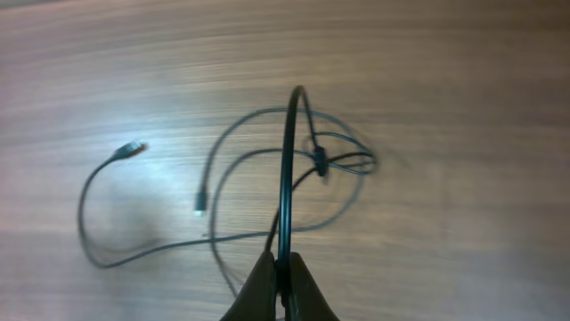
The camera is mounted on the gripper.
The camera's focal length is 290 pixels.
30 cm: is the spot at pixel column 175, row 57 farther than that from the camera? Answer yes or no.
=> Yes.
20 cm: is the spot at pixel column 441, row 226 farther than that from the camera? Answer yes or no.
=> Yes.
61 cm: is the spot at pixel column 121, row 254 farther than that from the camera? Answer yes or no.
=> No.
